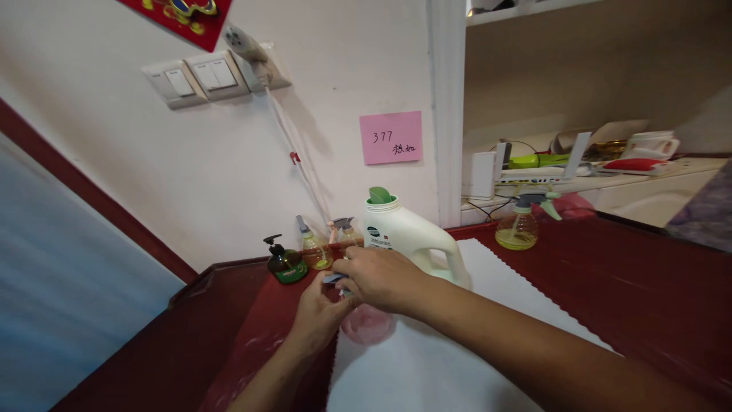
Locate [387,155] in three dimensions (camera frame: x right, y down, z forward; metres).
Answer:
(0.066, -0.160, 0.432)

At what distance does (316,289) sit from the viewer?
0.258 metres

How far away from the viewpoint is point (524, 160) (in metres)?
0.730

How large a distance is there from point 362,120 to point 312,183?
0.742 ft

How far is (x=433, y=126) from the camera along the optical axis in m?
0.403

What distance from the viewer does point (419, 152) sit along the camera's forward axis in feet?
1.415

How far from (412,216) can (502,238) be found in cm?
31.9

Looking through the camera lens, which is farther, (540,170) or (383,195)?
(540,170)

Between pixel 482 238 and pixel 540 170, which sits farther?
pixel 540 170

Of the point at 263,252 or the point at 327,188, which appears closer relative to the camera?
the point at 327,188

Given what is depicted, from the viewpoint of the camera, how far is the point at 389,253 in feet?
0.733

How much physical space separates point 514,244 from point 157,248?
1.020 metres

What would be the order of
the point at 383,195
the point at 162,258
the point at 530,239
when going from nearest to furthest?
the point at 383,195, the point at 530,239, the point at 162,258

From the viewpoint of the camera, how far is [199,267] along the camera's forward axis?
24.52 inches

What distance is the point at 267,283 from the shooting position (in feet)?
1.593

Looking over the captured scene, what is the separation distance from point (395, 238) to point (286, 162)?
34.7 cm

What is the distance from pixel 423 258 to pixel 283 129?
43.4 centimetres

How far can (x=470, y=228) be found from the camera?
531 mm

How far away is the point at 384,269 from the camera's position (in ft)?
0.630

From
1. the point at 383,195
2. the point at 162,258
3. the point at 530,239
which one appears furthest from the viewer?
the point at 162,258

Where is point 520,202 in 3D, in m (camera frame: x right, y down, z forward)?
(0.345, -0.009, 0.387)

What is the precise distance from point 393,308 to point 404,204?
37.1cm

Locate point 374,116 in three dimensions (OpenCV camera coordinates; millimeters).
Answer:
(31, -258, 393)
